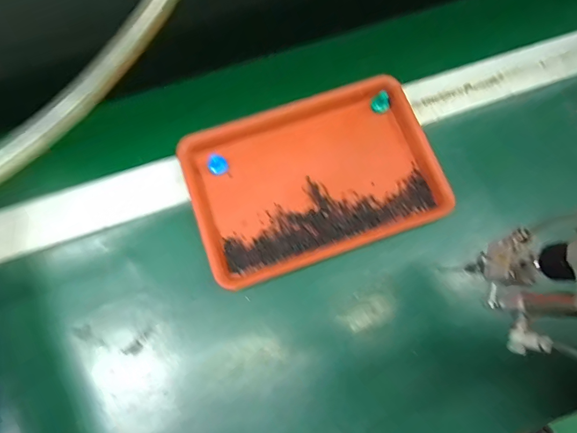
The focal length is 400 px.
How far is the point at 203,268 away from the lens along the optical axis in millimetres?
379

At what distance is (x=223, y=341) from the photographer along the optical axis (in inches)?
14.36

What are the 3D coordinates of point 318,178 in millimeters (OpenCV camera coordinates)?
(30, -39, 404)

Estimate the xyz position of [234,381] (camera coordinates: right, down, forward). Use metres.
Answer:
(-0.047, 0.144, 0.357)

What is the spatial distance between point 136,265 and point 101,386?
108 millimetres

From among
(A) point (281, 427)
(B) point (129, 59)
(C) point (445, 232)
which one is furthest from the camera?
(C) point (445, 232)

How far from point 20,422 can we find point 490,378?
414 millimetres

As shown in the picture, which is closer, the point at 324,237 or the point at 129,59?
the point at 129,59

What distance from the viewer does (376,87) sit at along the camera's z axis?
1.339 feet

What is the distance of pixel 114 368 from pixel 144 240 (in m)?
0.12

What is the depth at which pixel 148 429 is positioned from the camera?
34.6cm

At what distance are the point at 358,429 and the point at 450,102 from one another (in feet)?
1.10

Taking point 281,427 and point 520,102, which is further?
point 520,102

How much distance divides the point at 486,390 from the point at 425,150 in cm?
22.4

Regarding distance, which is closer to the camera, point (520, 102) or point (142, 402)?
point (142, 402)

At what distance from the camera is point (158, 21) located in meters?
0.16

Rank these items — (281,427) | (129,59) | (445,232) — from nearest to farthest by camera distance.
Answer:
1. (129,59)
2. (281,427)
3. (445,232)

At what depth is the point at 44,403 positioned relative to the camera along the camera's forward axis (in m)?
0.36

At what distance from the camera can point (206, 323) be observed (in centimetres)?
36.8

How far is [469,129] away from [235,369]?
1.101 feet

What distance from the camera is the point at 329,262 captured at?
378 mm

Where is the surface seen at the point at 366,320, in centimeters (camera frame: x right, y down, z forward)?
(7.1, 9.5, 37.0)

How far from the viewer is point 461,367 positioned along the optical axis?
14.20 inches
